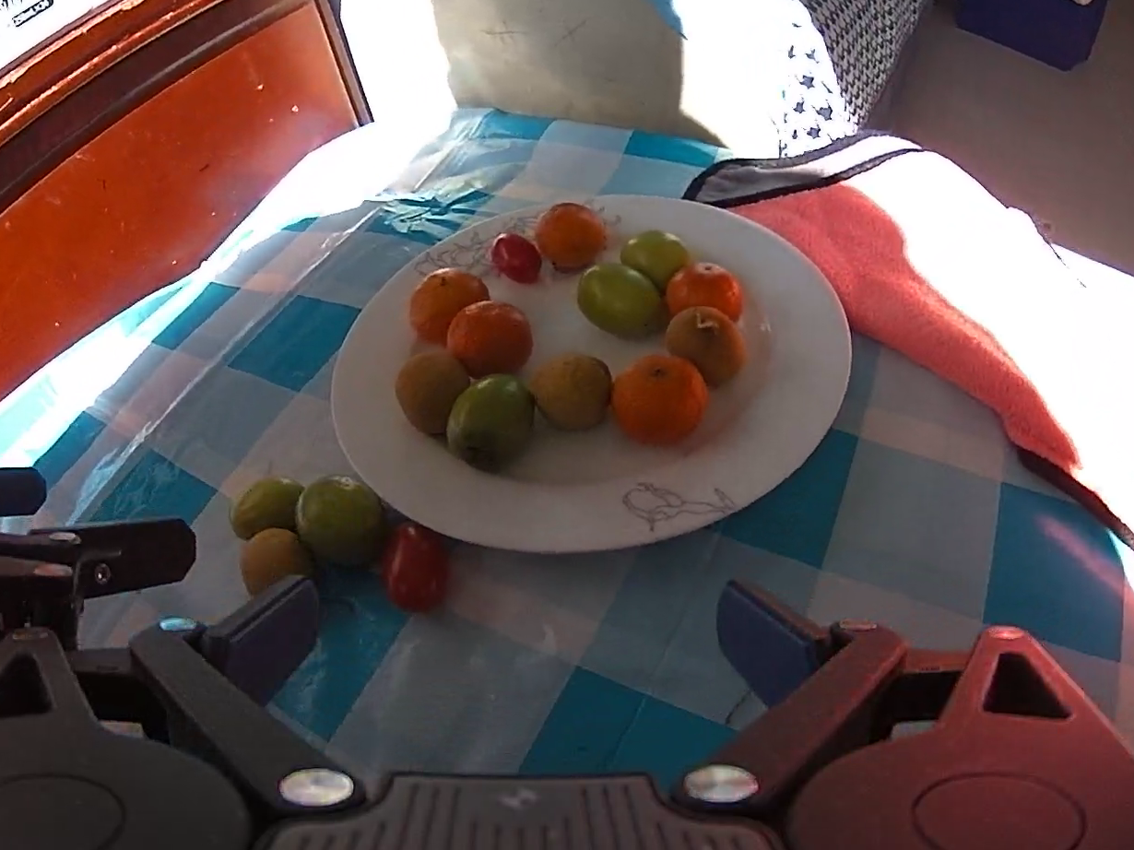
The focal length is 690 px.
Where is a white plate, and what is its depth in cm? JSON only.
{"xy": [596, 489], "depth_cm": 21.7}
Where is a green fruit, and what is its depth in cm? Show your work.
Pixel: (492, 414)
Edge pixels: (470, 465), (514, 376)
Apparent span = √((514 − 470)² + (465 − 376)²) = 99 px
Actual span ≈ 3.3 cm
Distance from the camera = focal length × actual span / apparent span = 690 × 3.3 / 99 = 23.0 cm
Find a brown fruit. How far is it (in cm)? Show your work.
Pixel: (702, 335)
Edge pixels: (676, 315), (739, 369)
Apparent span = √((739 − 676)² + (369 − 315)²) = 83 px
Actual span ≈ 2.9 cm
Distance from the camera = focal length × actual span / apparent span = 690 × 2.9 / 83 = 24.1 cm
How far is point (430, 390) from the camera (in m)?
0.24
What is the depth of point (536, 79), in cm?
41.2
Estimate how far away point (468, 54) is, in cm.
42.5
